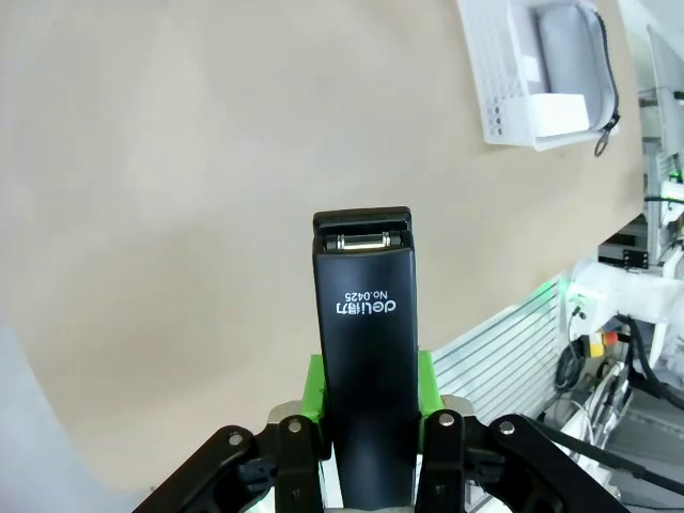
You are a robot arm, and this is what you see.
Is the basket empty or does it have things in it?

The basket has things in it, including a grey zippered pouch.

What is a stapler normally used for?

Fastening sheets of paper together.

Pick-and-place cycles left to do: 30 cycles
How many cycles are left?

There are 30 cycles left to do.

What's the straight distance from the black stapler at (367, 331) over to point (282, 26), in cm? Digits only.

27.5

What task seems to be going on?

A robot gripper is holding a black stapler above a table.

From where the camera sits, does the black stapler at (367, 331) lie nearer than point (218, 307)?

Yep.

